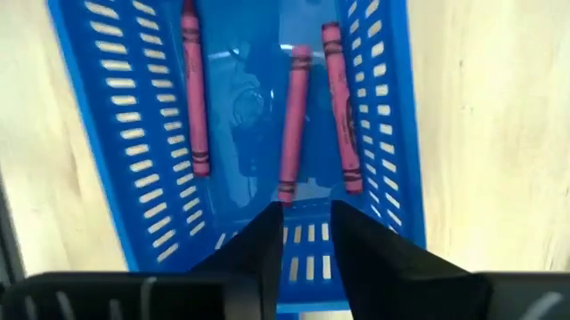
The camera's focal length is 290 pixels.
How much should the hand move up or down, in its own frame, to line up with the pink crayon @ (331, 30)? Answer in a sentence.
The gripper's vertical error to the pink crayon @ (331, 30), expressed in its own frame, is 66 mm up.
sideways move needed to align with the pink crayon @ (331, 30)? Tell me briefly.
11 mm right or so.
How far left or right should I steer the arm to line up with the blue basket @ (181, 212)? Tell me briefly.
61 mm left to line up with the blue basket @ (181, 212).
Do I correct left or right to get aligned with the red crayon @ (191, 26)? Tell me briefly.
From what I can see, left.
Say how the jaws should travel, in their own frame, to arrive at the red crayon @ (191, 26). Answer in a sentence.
The fingertips will meet the red crayon @ (191, 26) after a gripper-frame move of 55 mm left, 68 mm up and 56 mm forward.
